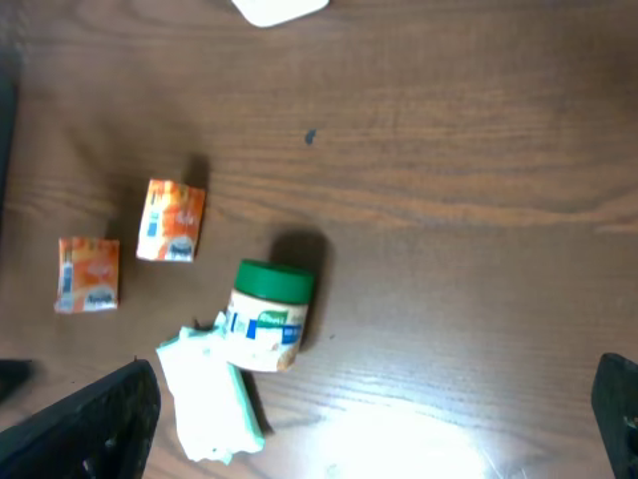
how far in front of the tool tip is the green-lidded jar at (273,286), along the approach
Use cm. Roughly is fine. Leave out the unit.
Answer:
23
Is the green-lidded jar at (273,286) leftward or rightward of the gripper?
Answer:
left
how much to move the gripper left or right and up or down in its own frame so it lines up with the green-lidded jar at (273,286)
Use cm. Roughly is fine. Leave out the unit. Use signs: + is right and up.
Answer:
(-8, -11)
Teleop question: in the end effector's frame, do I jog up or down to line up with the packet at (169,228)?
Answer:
down
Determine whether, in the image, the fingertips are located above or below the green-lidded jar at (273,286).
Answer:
Below.
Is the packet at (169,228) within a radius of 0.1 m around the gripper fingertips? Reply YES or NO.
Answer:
NO.
